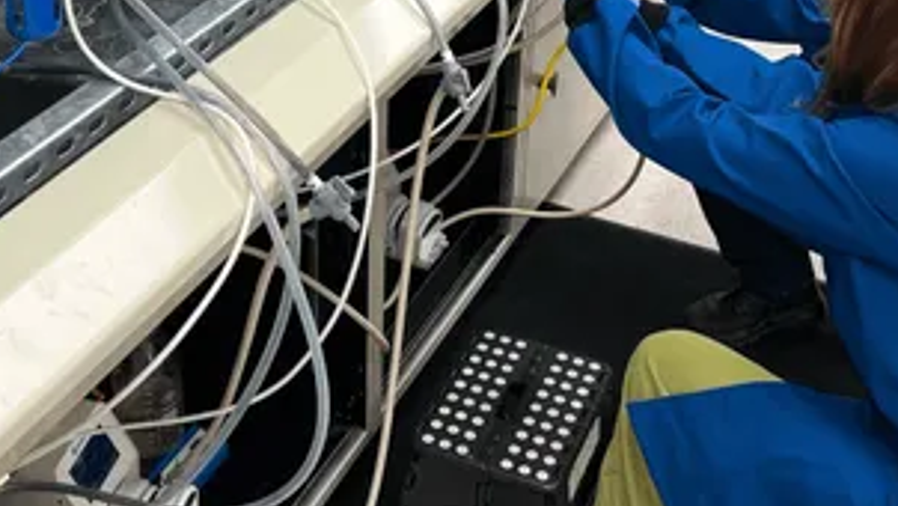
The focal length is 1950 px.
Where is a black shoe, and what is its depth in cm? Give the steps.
Pixel: (750, 316)
Endpoints: (688, 319), (822, 311)
Size in pixels = sqrt((822 - 688)^2 + (319 - 311)^2) = 134 px
Physical size: about 22.9 cm
Depth = focal length * physical size / size in pixels = 1950 * 22.9 / 134 = 333.2 cm
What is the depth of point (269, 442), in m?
2.948
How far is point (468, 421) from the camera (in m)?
2.619
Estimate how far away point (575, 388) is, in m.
2.681
